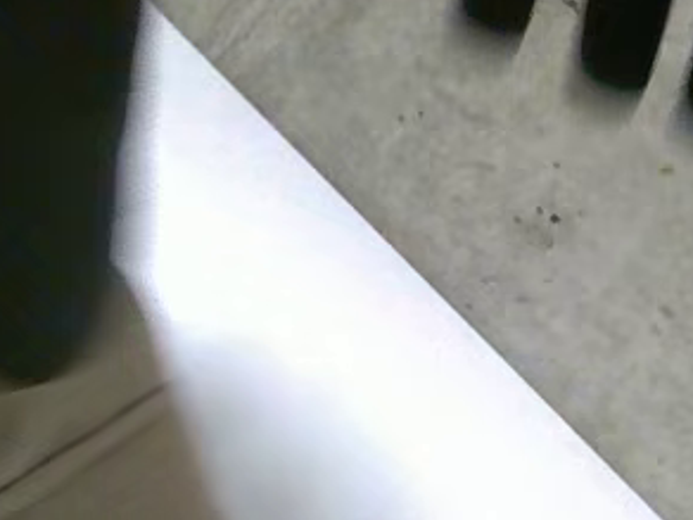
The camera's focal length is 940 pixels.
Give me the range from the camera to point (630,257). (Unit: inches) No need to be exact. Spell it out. twenty inches
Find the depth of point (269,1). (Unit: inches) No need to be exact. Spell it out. twenty-two inches
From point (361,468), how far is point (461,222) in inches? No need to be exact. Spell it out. eleven inches
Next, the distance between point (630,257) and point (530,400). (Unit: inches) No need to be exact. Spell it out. four inches
